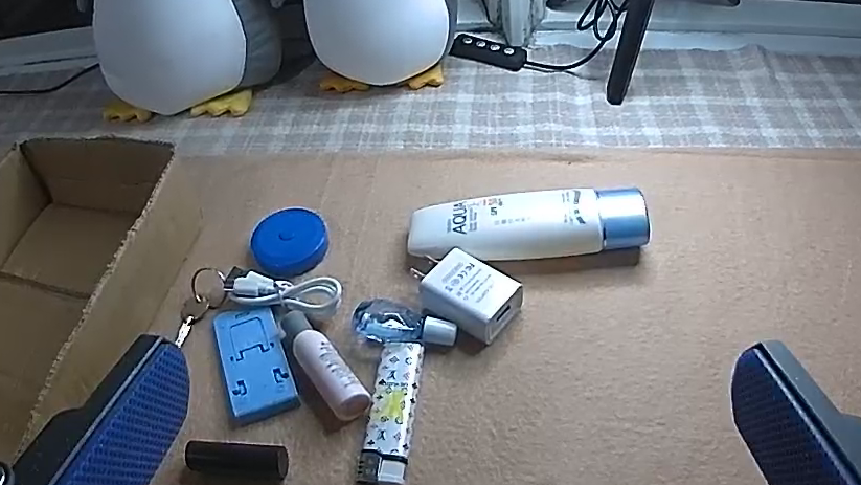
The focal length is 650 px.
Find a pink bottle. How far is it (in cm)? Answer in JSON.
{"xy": [326, 370], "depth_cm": 31.4}
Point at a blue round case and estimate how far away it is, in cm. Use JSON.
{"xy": [289, 241], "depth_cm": 39.5}
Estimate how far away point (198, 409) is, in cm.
31.6
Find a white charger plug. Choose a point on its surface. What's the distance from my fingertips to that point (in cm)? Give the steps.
Where the fingertips would meet: at (462, 334), depth ≈ 12.9 cm
White charger plug: at (468, 295), depth ≈ 34.1 cm
Forward = object depth - fingertip depth = 34.1 - 12.9 = 21.2 cm
Right of the fingertips ≈ 0.5 cm
Down from the fingertips ≈ 3.8 cm
Straight-line distance = √(forward² + right² + down²) = √(21.2² + 0.5² + 3.8²) = 21.5 cm
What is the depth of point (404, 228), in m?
0.414
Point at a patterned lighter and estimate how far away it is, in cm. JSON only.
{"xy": [389, 412], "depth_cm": 30.3}
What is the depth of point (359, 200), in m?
0.437
